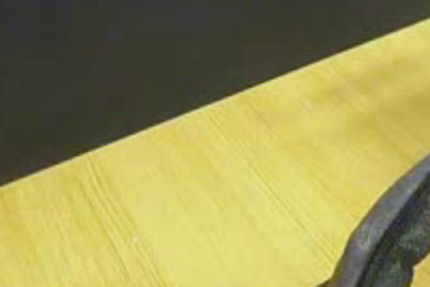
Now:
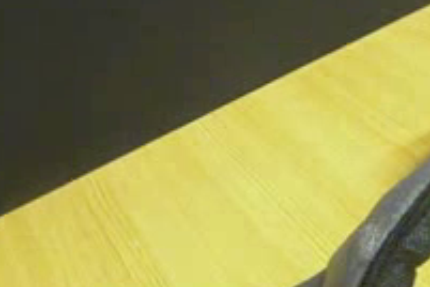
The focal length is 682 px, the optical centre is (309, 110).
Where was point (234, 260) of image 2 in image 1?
[237, 265]
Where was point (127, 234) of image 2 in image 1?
[124, 228]
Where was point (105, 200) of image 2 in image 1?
[99, 187]
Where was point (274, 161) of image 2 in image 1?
[282, 164]
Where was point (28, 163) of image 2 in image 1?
[22, 142]
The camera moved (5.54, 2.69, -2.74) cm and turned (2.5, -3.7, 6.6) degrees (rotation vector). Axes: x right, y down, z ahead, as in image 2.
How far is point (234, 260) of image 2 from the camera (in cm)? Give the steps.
In image 1: (237, 265)
Lens distortion: too large to triangulate
Depth ≈ 54.2 cm
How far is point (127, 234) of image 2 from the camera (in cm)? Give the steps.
In image 1: (124, 228)
Lens distortion: too large to triangulate
Depth ≈ 58.5 cm
